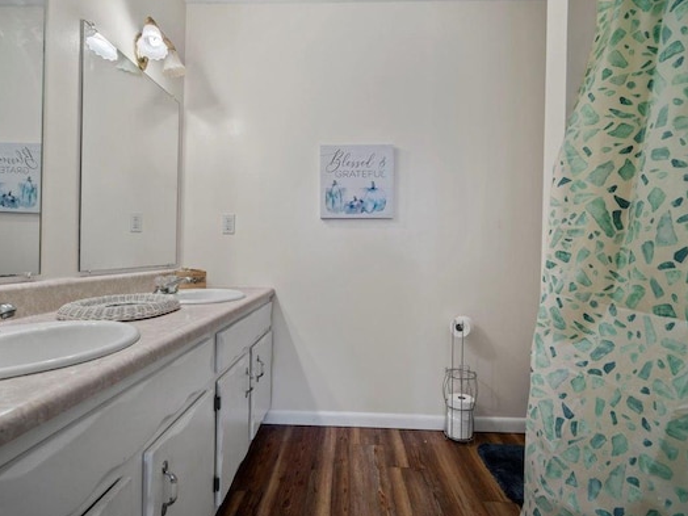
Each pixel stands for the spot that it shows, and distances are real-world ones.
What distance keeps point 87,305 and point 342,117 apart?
1540 millimetres

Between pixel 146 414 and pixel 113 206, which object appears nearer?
pixel 146 414

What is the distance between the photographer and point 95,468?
1.79 ft

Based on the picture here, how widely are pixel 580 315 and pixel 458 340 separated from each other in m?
1.11

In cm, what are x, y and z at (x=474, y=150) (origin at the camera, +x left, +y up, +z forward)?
(-75, 62, 185)

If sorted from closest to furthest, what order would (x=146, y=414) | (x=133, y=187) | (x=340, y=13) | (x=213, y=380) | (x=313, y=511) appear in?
1. (x=146, y=414)
2. (x=213, y=380)
3. (x=313, y=511)
4. (x=133, y=187)
5. (x=340, y=13)

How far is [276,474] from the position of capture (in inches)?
56.4

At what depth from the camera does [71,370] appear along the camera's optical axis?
1.73 feet

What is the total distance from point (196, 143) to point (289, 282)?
3.30 feet

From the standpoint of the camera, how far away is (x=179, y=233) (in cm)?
186

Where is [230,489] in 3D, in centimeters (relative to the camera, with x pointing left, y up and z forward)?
(49, -99, 133)

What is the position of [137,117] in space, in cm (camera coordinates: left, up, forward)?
(100, 68, 148)

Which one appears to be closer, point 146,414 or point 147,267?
point 146,414

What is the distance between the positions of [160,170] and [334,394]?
159 cm

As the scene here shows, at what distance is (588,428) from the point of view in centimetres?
75

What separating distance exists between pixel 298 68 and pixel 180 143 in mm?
826

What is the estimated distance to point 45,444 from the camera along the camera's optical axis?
1.48 ft

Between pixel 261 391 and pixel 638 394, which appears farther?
pixel 261 391

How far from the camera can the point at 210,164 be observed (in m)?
1.86

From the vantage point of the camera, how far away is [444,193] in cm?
186

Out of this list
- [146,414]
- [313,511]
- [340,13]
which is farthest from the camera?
[340,13]

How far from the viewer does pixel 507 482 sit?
4.73 ft

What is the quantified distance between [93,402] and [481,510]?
1.46 meters
